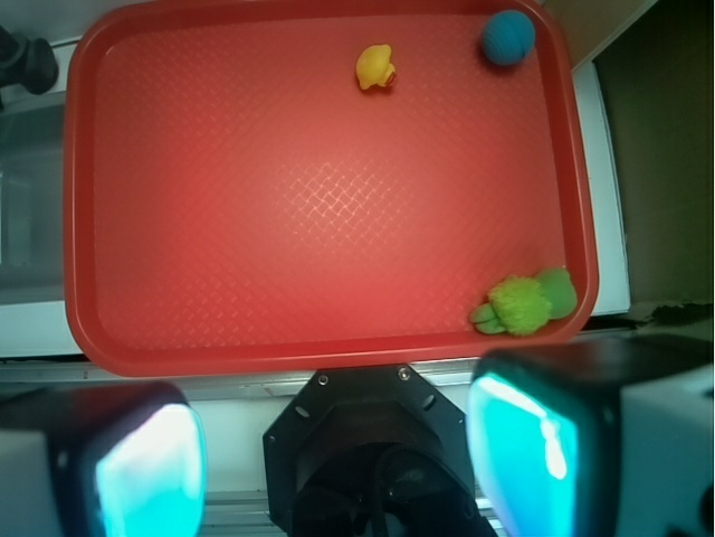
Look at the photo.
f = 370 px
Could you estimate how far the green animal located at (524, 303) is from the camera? 273 mm
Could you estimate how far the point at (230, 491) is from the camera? 297 mm
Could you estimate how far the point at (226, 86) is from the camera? 307 mm
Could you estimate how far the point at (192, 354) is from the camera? 287 mm
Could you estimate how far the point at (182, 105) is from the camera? 306 mm
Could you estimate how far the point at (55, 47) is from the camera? 320 mm
